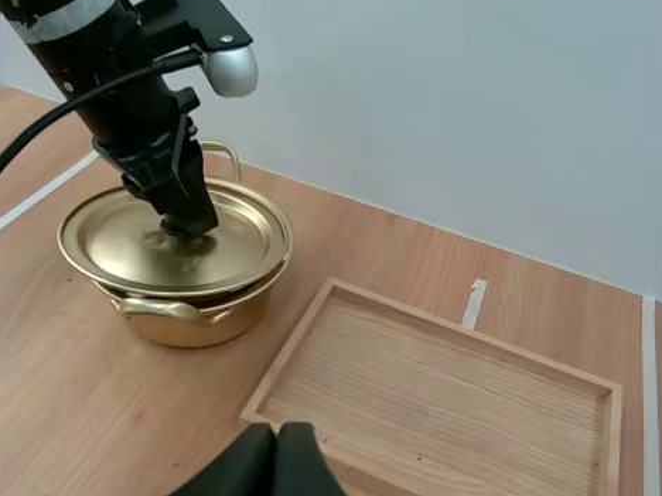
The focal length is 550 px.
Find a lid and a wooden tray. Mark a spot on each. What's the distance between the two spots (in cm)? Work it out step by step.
Lid: pixel (113, 240), depth ≈ 41.1 cm
Wooden tray: pixel (490, 438), depth ≈ 40.9 cm
Difference across the image ≈ 31.9 cm
Depth difference = 41.1 − 40.9 = 0.2 cm
Straight-line distance = √(difference across the image² + depth difference²) = √(31.9² + 0.2²) = 31.9 cm
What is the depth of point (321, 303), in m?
0.465
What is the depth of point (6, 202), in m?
0.542
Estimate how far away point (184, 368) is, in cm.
43.3
